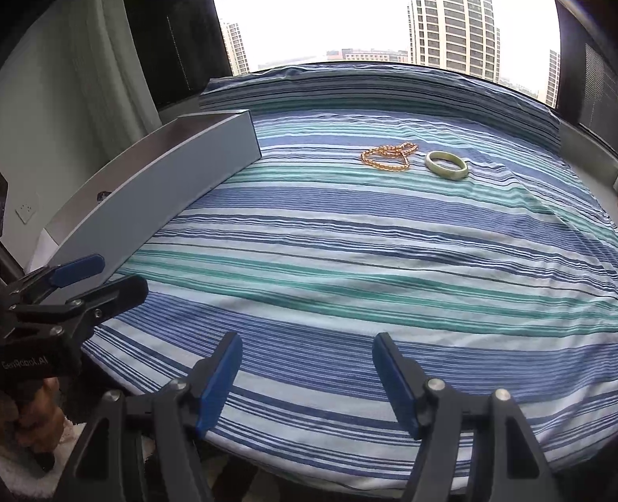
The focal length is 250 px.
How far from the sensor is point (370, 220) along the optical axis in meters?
0.28

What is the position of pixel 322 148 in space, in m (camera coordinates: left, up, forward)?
(-0.026, 0.191, 0.428)

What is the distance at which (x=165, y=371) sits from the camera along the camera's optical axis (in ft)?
0.60

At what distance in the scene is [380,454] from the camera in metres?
0.12

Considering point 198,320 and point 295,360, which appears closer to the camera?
point 295,360

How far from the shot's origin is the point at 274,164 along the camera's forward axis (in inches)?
16.13

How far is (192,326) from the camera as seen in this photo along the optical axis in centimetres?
21.6

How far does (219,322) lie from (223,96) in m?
0.77

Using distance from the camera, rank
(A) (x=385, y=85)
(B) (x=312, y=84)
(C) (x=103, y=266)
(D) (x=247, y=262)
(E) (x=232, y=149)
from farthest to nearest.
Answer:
1. (B) (x=312, y=84)
2. (A) (x=385, y=85)
3. (E) (x=232, y=149)
4. (D) (x=247, y=262)
5. (C) (x=103, y=266)

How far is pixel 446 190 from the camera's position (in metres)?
0.31

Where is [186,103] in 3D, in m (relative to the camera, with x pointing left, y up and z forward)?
(0.460, 0.568, 0.720)

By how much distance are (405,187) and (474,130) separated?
396 millimetres

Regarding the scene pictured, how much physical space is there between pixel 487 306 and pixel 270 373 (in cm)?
20.9

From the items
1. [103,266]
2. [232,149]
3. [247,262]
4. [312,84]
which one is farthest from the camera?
[312,84]

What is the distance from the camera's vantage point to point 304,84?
0.60 m

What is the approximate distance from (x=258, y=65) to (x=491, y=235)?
928 millimetres

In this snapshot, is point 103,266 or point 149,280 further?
point 149,280

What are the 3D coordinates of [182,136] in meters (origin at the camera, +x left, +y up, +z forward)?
(0.340, 0.317, 0.547)

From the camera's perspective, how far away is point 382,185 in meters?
0.33

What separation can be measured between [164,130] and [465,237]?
682 millimetres

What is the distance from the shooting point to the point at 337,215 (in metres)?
0.29

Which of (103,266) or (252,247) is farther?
(252,247)

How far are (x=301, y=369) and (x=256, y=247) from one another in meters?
0.15
